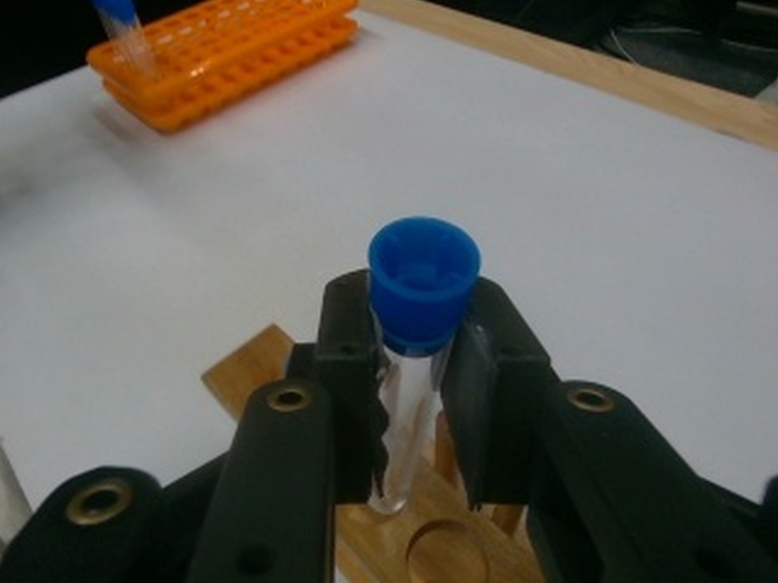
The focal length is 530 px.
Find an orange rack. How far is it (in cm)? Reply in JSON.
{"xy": [233, 42], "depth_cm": 47.6}
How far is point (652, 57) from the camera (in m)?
1.672
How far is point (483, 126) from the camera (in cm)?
43.4
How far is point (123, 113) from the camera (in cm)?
50.1
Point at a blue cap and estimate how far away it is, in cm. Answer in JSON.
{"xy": [424, 255], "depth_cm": 8.7}
